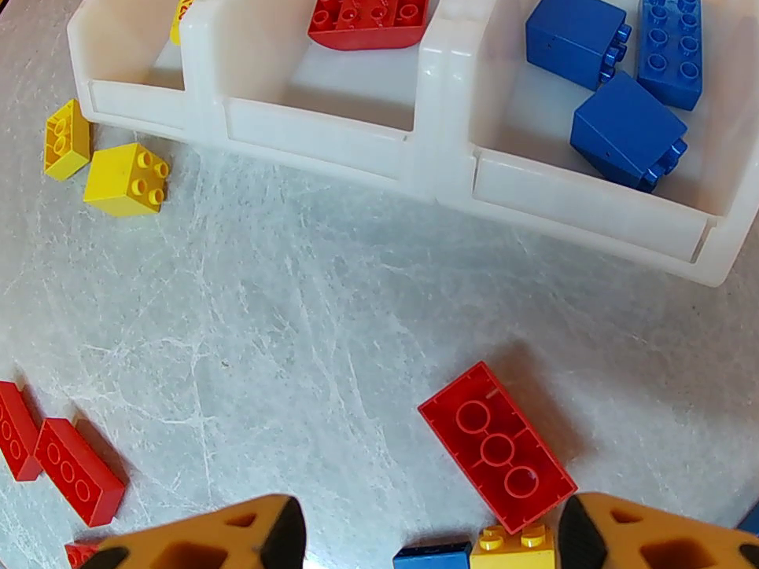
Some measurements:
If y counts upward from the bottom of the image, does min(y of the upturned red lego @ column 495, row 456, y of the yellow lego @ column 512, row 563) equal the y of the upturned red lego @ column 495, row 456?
no
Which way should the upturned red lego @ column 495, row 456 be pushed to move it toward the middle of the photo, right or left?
left
